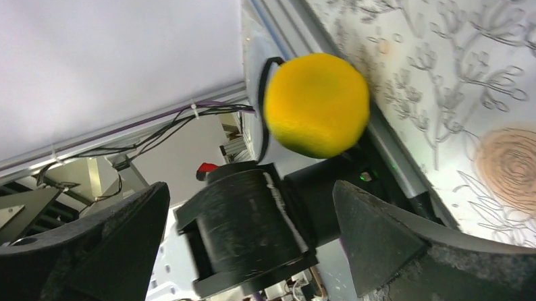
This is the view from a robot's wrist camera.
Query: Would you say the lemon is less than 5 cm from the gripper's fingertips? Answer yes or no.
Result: No.
